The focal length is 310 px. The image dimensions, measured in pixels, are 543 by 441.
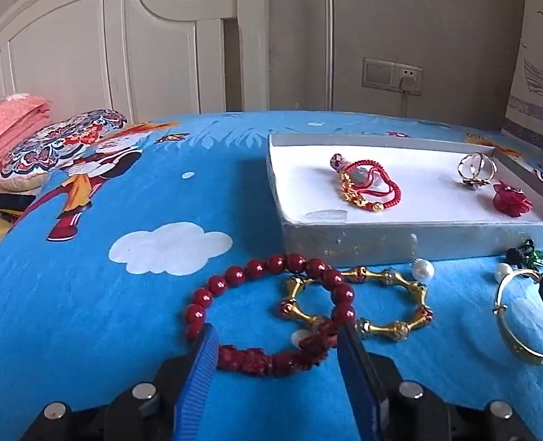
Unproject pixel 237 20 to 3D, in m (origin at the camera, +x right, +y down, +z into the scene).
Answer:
(-0.092, -0.538, 0.715)

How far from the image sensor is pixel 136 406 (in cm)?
6.3

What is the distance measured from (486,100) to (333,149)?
2.559 feet

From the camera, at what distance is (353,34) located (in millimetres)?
744

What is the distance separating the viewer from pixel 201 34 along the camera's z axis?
762mm

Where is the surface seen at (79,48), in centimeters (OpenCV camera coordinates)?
(-64.9, -60.4, 80.9)

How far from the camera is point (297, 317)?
0.153 metres

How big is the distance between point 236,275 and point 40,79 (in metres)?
1.263

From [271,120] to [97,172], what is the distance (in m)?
0.268

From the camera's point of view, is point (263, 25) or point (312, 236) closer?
point (312, 236)

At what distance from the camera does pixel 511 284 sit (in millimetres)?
166

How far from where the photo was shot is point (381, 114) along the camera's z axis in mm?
843

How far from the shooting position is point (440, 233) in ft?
0.571

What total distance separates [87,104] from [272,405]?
113.6cm

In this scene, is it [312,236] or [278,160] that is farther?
[278,160]

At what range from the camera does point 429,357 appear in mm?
128

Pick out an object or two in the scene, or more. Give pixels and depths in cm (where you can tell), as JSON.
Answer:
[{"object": "round-bead bracelet", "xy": [275, 306]}, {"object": "soft bedspread", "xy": [86, 286], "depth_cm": 17.6}]
